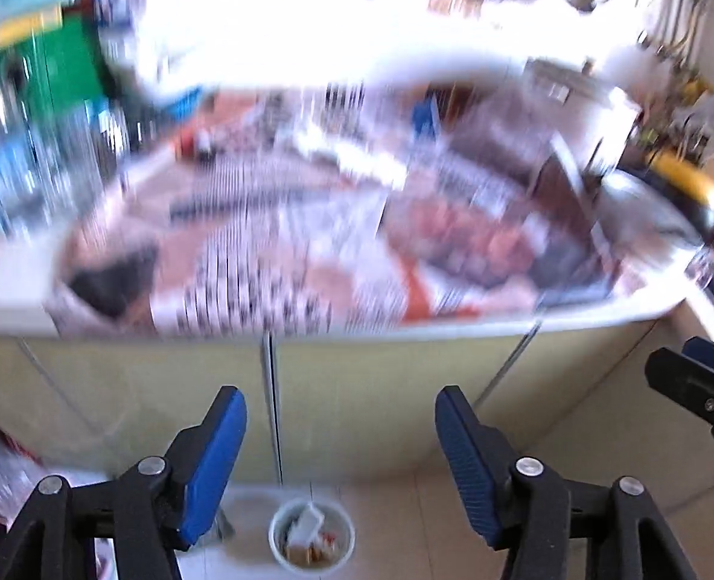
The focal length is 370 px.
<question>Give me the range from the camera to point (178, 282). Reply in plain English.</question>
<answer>I'd estimate 11.6 in.</answer>
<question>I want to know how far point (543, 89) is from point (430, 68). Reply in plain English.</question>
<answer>My estimate is 9.9 in.</answer>
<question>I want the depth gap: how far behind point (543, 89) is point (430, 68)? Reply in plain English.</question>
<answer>My estimate is 6.1 in.</answer>
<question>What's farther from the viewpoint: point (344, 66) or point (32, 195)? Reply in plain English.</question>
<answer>Probably point (344, 66).</answer>
